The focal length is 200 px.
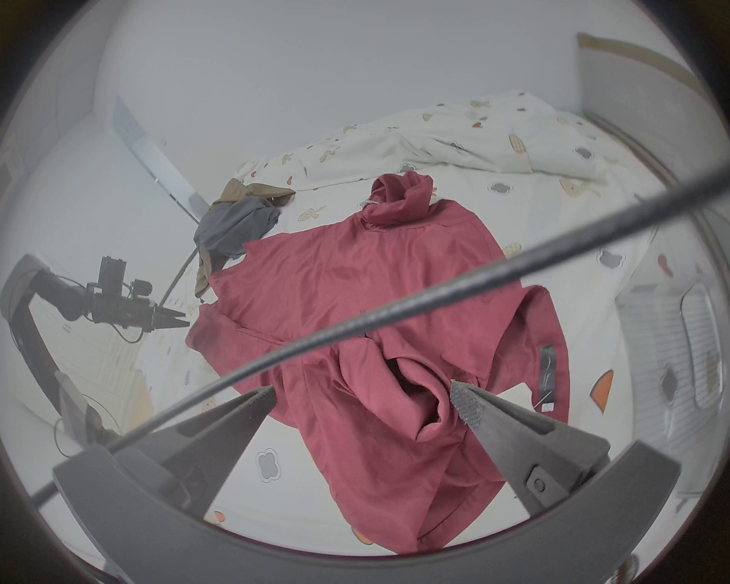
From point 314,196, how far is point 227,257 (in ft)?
1.264

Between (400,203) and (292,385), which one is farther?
(400,203)

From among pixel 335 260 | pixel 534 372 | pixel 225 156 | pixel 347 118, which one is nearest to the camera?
pixel 534 372

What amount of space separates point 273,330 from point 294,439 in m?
0.172

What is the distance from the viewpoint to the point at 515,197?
270 millimetres

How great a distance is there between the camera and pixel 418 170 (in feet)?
1.424

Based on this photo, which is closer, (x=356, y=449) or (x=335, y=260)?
(x=356, y=449)

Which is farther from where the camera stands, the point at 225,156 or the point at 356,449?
the point at 225,156

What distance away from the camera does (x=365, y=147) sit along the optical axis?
1.594ft

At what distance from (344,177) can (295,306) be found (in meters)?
0.456

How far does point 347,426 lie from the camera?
0.182 m

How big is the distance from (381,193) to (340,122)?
34.24 inches

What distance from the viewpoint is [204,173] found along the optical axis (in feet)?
4.253

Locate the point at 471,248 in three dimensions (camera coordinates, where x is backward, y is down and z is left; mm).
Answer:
(-236, -58, -140)

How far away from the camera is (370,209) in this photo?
29.8cm

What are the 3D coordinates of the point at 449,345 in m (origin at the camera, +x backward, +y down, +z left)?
(-0.194, 0.055, -0.090)

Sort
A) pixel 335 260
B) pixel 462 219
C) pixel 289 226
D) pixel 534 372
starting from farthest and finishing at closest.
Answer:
pixel 289 226 → pixel 335 260 → pixel 462 219 → pixel 534 372

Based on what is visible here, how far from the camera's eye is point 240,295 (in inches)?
16.41

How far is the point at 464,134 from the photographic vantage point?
34.1 cm

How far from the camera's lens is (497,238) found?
243 mm

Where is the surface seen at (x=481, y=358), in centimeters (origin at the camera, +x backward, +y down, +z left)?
(-15.3, 5.8, -10.2)

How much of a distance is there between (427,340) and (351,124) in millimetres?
1085

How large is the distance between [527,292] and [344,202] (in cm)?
45.6
